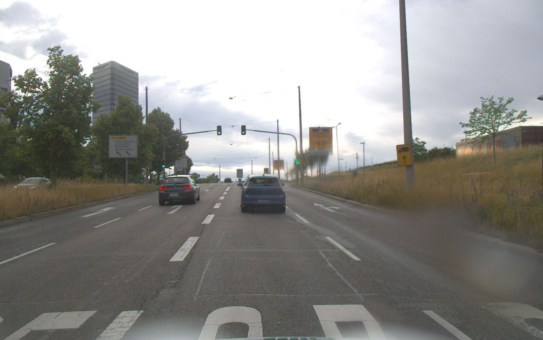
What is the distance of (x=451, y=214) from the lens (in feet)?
43.3

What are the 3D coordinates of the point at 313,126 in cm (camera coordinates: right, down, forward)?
(324, -331, 3930)

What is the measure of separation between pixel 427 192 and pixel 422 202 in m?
1.03

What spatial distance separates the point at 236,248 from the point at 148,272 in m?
2.47

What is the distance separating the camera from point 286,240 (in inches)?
420

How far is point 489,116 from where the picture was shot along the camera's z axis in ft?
97.6

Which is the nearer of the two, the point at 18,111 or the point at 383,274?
the point at 383,274

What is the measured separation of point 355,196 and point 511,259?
1517 cm

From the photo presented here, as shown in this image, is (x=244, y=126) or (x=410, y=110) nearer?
(x=410, y=110)

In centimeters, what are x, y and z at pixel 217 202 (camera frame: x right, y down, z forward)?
(-299, 169, 2313)

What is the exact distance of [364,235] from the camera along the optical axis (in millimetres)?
11267

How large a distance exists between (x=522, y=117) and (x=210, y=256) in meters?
26.1

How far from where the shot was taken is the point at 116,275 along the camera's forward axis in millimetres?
7077

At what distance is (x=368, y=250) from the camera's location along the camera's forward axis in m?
9.24

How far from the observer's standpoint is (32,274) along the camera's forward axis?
7306 mm

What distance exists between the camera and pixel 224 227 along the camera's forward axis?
508 inches

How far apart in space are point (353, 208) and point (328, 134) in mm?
20498

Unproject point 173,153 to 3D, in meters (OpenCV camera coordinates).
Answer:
(-13.30, -1.71, 59.29)

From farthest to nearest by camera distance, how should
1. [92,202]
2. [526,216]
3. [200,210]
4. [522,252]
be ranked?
[92,202] → [200,210] → [526,216] → [522,252]

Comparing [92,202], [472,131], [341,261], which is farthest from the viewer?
[472,131]

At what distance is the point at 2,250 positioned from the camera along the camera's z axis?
32.7 feet

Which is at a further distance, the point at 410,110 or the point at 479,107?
the point at 479,107

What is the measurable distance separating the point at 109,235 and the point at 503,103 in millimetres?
26370
